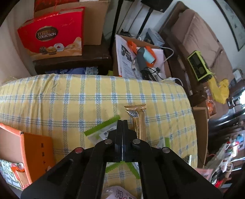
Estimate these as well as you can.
Check whether the red chocolate box at (x=53, y=33) lies at a greater depth than the yellow checked cloth at (x=61, y=98).

yes

How far is the gold wafer packet at (x=138, y=119) from me, looking through this camera? (Unit: centimeters) Just the number.

14.6

In three-dimensional space, how far apart are the green-edged packet at (x=101, y=130) and the surface at (x=56, y=140)? (Unit: centimeters) Just the number.

8.2

I'd like to know the distance between the red chocolate box at (x=53, y=33) and the gold wafer packet at (x=138, y=119). (Unit: centimeters) Just the number.

43.8

